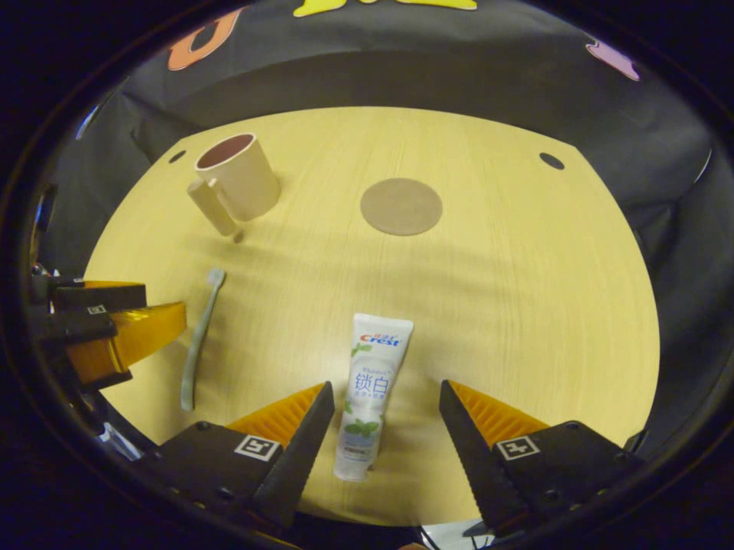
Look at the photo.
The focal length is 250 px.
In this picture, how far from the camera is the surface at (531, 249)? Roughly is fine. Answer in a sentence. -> The surface at (531, 249) sits about 21 cm away.
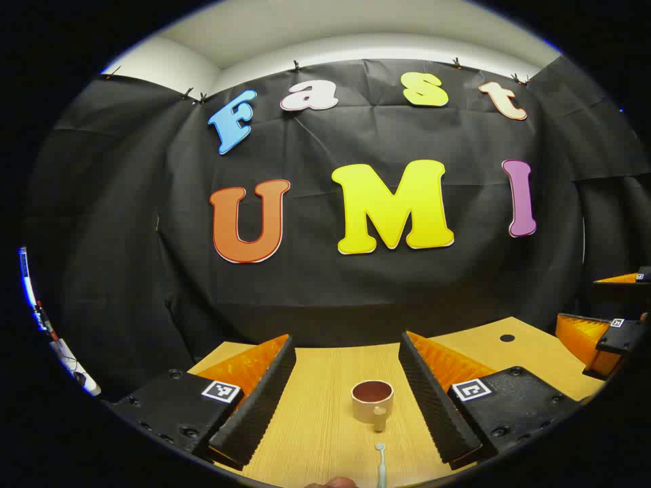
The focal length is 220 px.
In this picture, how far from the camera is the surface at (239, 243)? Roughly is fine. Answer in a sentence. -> The surface at (239, 243) sits about 66 cm away.
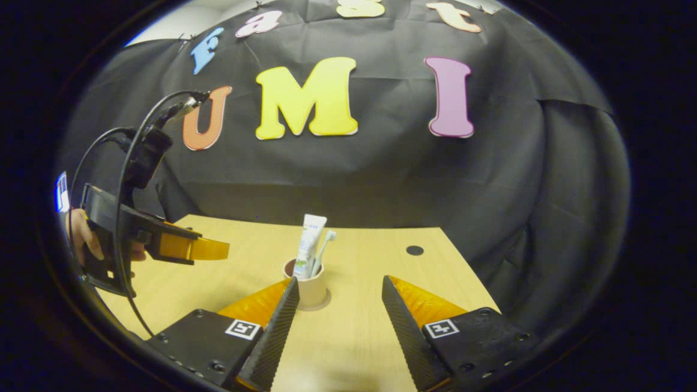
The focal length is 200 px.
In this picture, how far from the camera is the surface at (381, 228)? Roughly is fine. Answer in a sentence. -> The surface at (381, 228) sits about 68 cm away.
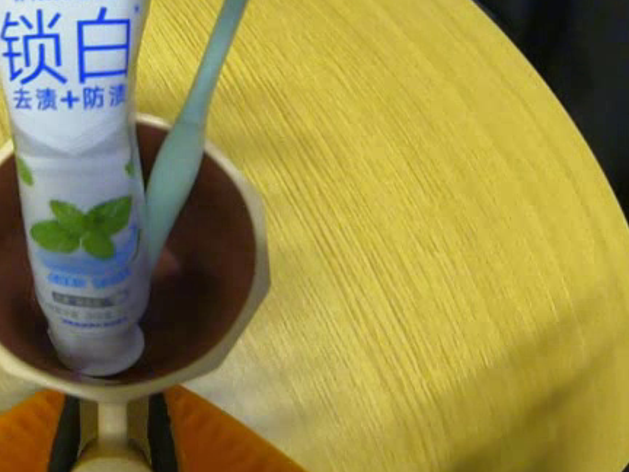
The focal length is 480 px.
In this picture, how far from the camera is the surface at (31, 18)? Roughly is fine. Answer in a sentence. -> The surface at (31, 18) sits about 5 cm away.
